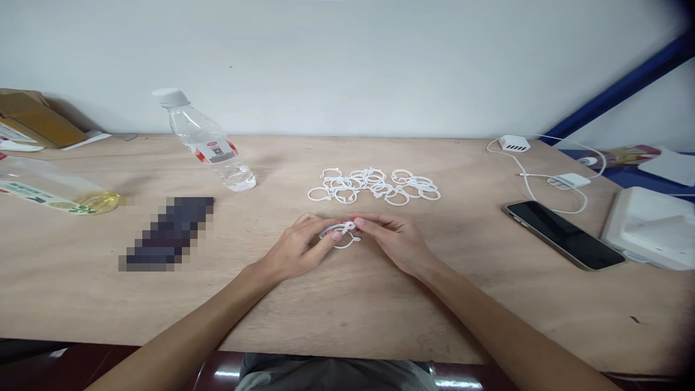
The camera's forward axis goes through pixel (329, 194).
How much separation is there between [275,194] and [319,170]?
134 mm

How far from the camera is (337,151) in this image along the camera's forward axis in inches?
18.85

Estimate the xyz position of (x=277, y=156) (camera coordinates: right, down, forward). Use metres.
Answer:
(-0.143, -0.138, 0.465)

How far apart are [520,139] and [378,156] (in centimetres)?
42.4

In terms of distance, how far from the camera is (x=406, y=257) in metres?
0.198

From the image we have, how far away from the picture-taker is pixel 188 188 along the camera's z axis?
368 mm

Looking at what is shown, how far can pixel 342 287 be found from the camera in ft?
0.764

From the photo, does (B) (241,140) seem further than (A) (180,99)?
Yes

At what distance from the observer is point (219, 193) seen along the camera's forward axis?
14.31 inches

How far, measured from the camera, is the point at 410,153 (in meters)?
0.467

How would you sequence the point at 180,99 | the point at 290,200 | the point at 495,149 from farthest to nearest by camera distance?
the point at 495,149 > the point at 290,200 > the point at 180,99

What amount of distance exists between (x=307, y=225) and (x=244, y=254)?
0.438 feet

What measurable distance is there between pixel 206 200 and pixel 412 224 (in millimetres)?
384

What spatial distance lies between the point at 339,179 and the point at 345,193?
4.7 cm

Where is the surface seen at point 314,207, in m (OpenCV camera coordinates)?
(-0.029, 0.036, 0.334)

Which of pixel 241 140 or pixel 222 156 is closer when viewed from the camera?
pixel 222 156

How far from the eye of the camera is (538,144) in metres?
0.511

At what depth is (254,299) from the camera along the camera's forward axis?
0.200 m

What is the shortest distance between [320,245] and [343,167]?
0.283 metres

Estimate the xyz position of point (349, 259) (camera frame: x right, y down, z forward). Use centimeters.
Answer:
(3.3, 13.4, 25.8)

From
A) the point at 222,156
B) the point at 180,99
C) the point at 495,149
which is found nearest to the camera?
the point at 180,99

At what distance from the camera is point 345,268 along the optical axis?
249mm

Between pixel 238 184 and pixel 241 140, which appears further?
pixel 241 140
